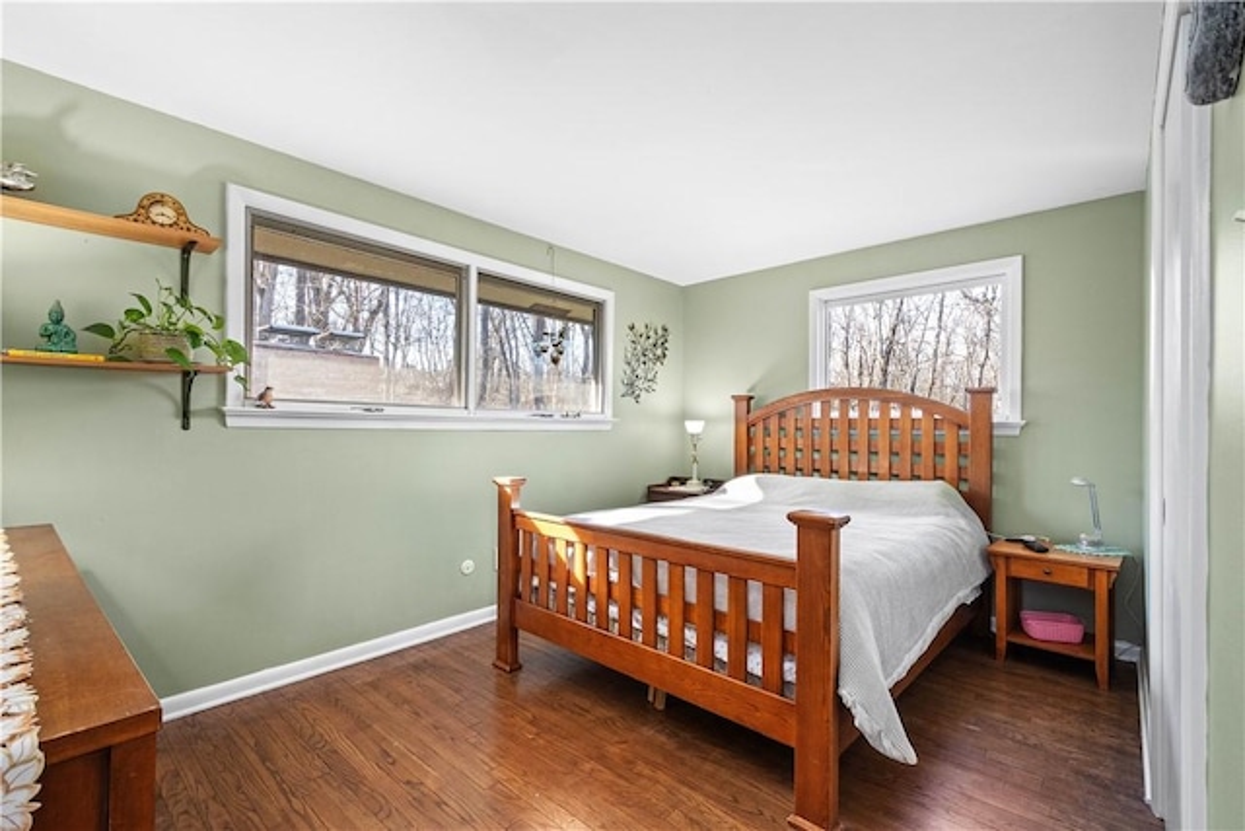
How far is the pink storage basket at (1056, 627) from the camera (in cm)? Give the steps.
Endpoints: (1020, 623), (1085, 630)
Actual size: about 32.1 cm
Size in the image = sqrt((1085 - 1020)^2 + (630 - 623)^2) = 65 px
Focal length: about 570 px
Distance from the camera = focal length * actual size / size in the image = 570 * 32.1 / 65 = 281.5 cm
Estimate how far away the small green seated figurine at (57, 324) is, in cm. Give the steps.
Endpoints: (57, 300), (57, 352)
Actual size: about 18.0 cm
Size in the image = 352 - 300 = 52 px
Distance from the camera = focal length * actual size / size in the image = 570 * 18.0 / 52 = 197.3 cm
